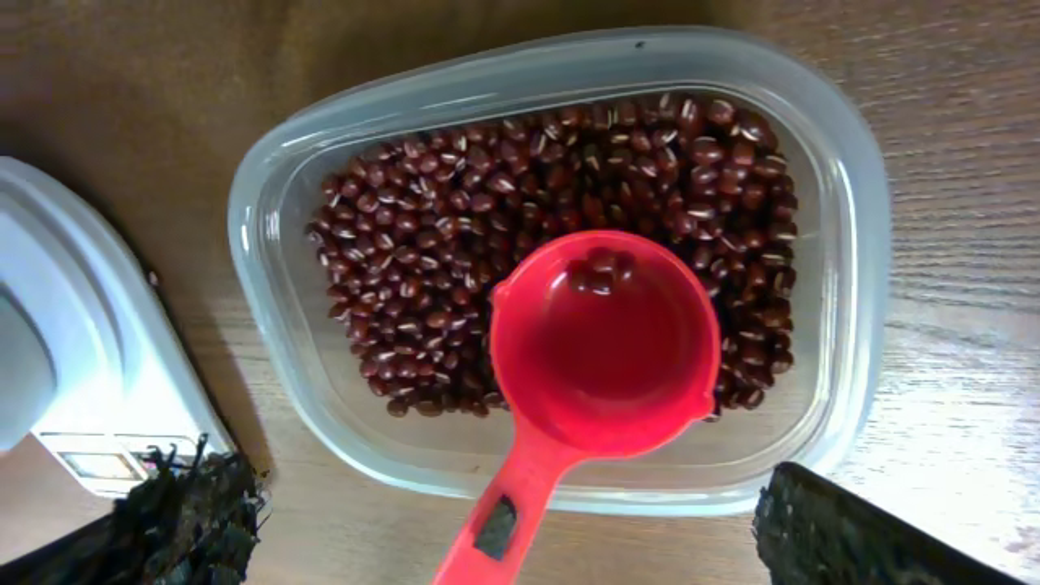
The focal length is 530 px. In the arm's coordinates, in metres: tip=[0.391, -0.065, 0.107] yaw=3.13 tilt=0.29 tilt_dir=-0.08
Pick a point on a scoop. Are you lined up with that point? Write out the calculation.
Scoop: at (605, 359)
Going straight down, the gripper lands at: (578, 331)
Error right in the picture ≈ 0.008 m
Error up in the picture ≈ -0.007 m
Picture right, in the arm's axes = (cos(yaw), sin(yaw)) = (cos(3.13), sin(3.13)) = (-1.000, 0.012)
Picture up, in the arm's axes = (-sin(yaw), cos(yaw)) = (-0.012, -1.000)
Move = error right × picture right + error up × picture up = 0.008 × (-1.000, 0.012) + (-0.007) × (-0.012, -1.000) = (-0.008, 0.007) m
Target = tip + move = (0.391, -0.065) + (-0.008, 0.007) = (0.383, -0.058) m
Distance to move = √((-0.008)² + 0.007²) = 0.011 m
Lined up (within 0.02 m)? 0.011 < 0.02, so yes
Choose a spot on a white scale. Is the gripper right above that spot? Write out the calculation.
White scale: at (103, 392)
Going straight down, the gripper lands at: (578, 331)
Error right in the picture ≈ -0.253 m
Error up in the picture ≈ -0.089 m
Picture right, in the arm's axes = (cos(yaw), sin(yaw)) = (cos(3.13), sin(3.13)) = (-1.000, 0.012)
Picture up, in the arm's axes = (-sin(yaw), cos(yaw)) = (-0.012, -1.000)
Move = error right × picture right + error up × picture up = -0.253 × (-1.000, 0.012) + (-0.089) × (-0.012, -1.000) = (0.254, 0.086) m
Target = tip + move = (0.391, -0.065) + (0.254, 0.086) = (0.645, 0.021) m
Distance to move = √(0.254² + 0.086²) = 0.268 m
Lined up (within 0.02 m)? 0.268 ≥ 0.02, so no
